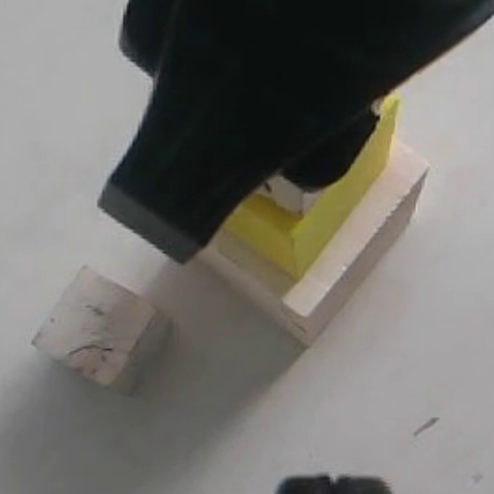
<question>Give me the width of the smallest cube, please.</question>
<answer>Close to 4.6 cm.</answer>
